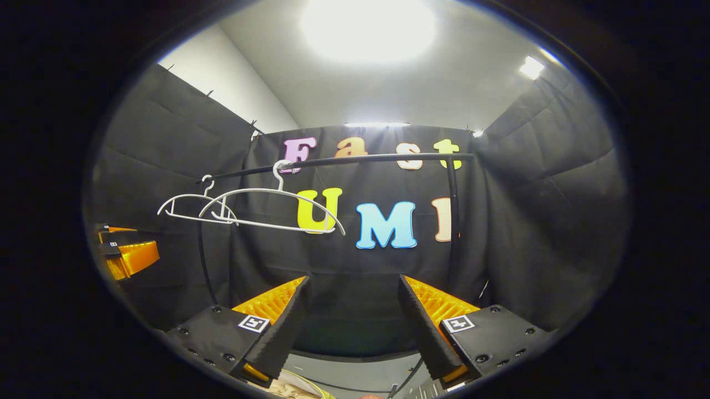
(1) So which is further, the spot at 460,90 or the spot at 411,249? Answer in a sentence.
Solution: The spot at 460,90 lies farther out.
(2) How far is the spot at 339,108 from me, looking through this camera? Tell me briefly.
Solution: Close to 2.739 metres.
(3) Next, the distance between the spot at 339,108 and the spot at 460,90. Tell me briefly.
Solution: About 2.110 metres, straight-line.
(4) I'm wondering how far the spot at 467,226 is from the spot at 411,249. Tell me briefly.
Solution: Best guess: 0.361 metres.
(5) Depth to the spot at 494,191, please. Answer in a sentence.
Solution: Its depth is about 0.776 metres.
